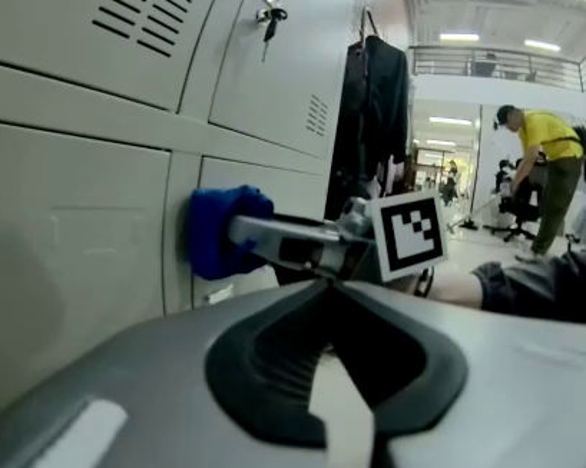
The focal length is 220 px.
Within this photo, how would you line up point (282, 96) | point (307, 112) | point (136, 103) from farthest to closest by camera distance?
point (307, 112)
point (282, 96)
point (136, 103)

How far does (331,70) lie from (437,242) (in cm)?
36.7

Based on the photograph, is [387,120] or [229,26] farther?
[387,120]

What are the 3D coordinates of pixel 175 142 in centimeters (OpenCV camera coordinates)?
(-10.2, -7.2, 16.3)

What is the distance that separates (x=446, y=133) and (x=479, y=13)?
2206 millimetres

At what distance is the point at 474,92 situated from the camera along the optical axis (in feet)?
7.322

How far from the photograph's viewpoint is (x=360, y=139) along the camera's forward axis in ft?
2.935

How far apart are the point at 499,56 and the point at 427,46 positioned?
51.22 inches

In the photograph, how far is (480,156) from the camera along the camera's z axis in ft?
8.075

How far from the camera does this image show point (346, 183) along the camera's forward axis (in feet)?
3.178

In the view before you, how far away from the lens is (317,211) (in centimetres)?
41.8

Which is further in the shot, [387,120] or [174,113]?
[387,120]

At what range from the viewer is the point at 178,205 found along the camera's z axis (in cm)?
18.6

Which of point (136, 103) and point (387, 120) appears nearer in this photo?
point (136, 103)

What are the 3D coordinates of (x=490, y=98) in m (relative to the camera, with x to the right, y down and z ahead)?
(3.134, -2.001, 2.095)

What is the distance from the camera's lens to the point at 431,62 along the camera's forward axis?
2.517m

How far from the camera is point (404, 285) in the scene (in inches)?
7.44

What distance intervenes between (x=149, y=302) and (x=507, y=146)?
408.7cm

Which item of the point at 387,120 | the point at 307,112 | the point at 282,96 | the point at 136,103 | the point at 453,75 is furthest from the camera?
the point at 453,75

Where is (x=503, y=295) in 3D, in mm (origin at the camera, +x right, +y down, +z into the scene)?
(227, 84, 179)

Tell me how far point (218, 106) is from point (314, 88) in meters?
0.199

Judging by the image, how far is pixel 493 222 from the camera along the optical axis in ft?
7.454

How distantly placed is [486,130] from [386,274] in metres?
3.941
